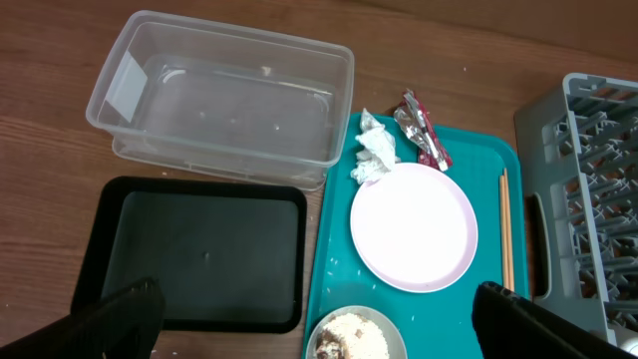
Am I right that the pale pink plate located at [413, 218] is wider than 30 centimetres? Nope
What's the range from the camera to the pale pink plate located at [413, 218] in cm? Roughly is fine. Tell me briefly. About 48 centimetres from the camera.
